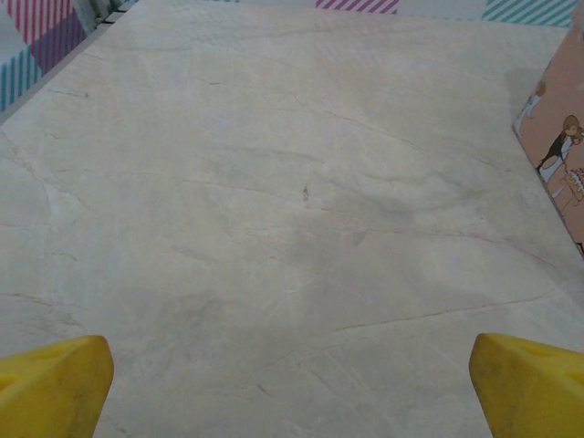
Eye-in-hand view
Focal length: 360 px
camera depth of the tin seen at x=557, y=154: 0.199 metres
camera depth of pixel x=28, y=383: 0.067 metres
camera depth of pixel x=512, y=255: 0.182 metres
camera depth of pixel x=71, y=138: 0.245 metres
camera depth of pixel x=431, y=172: 0.220 metres
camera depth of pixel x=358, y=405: 0.140 metres
